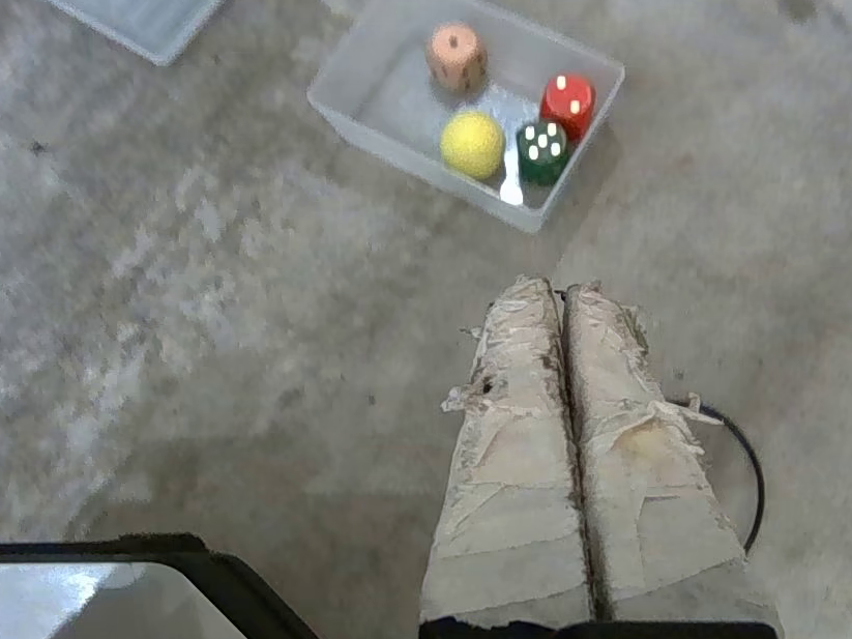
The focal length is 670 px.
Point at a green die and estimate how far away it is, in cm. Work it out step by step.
Location: (541, 136)
Edges: (540, 119), (546, 185)
Size in the image = √((546 − 540)² + (185 − 119)²) = 66 px
Real size ≈ 6.3 cm
Depth = focal length × real size / size in the image = 670 × 6.3 / 66 = 64.0 cm
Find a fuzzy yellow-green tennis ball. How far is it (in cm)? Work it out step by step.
Location: (472, 133)
Edges: (444, 128), (502, 157)
Size in the image = √((502 − 444)² + (157 − 128)²) = 65 px
Real size ≈ 6.4 cm
Depth = focal length × real size / size in the image = 670 × 6.4 / 65 = 66.0 cm
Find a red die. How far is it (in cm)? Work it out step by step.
Location: (568, 91)
Edges: (543, 92), (591, 116)
Size in the image = √((591 − 543)² + (116 − 92)²) = 54 px
Real size ≈ 5.4 cm
Depth = focal length × real size / size in the image = 670 × 5.4 / 54 = 67.0 cm
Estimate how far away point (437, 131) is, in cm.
71.5
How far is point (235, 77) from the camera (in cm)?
74.7
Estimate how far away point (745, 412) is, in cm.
63.3
